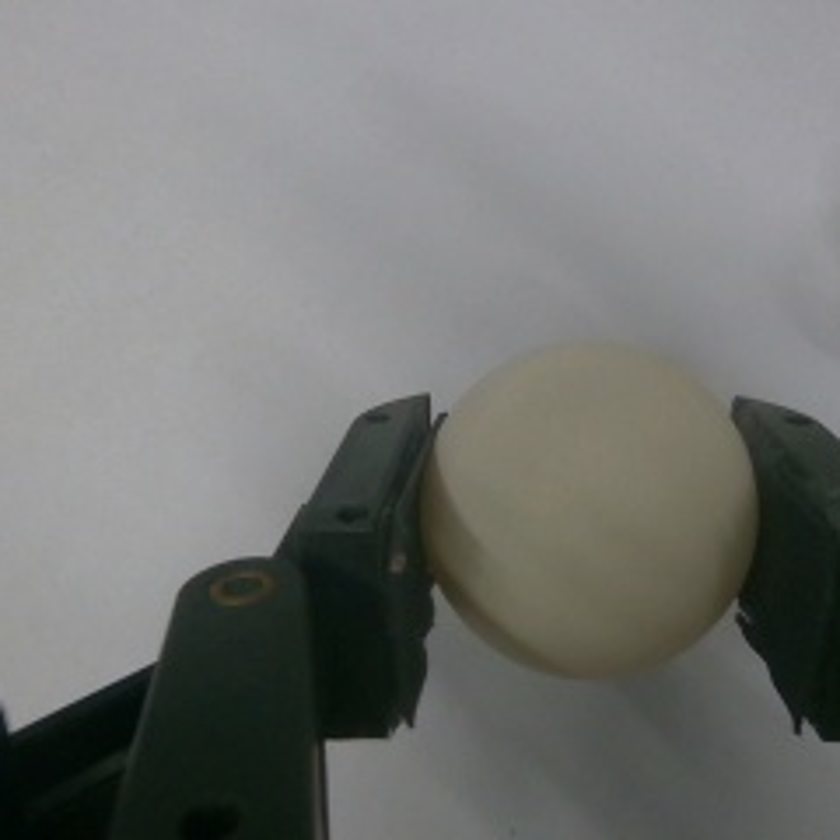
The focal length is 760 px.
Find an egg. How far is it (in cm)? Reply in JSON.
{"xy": [586, 505], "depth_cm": 8.1}
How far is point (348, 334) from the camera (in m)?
0.161
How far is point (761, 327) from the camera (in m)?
0.164
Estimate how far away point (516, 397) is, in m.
0.089
